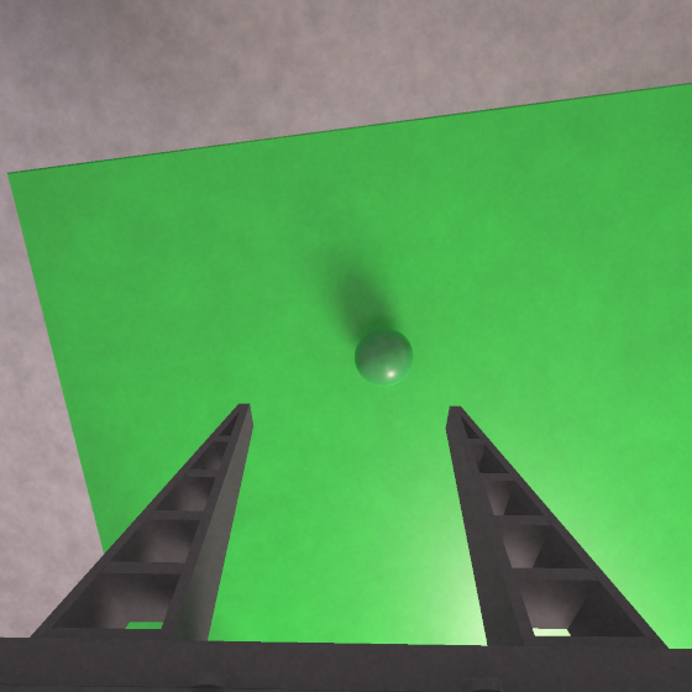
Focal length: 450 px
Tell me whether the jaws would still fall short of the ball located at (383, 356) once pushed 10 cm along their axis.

yes

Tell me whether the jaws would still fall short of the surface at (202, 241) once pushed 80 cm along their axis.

no

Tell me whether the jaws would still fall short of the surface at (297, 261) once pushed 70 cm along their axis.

no

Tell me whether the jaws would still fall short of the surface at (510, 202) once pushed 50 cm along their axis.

no

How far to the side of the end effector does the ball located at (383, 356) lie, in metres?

Around 0.030 m right.

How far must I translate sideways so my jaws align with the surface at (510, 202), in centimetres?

About 15.0 cm right, I think.

